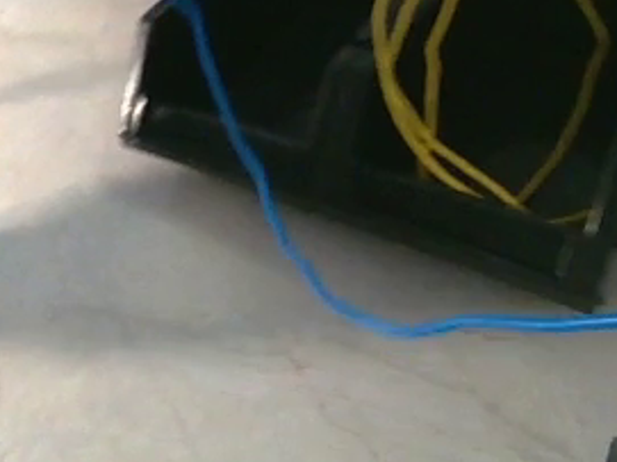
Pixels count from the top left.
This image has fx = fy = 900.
1. Work out how far the surface at (385, 315) is from the camera's viewpoint.
A) 237 mm B) 395 mm
B
2. So how far away from us is the surface at (201, 378) in this picture?
A) 212 mm B) 117 mm C) 384 mm
C
3. Camera-to-surface at (344, 340) range?
A) 607 mm B) 388 mm
B
4. distance camera the surface at (529, 271)
A) 359 mm B) 201 mm
A
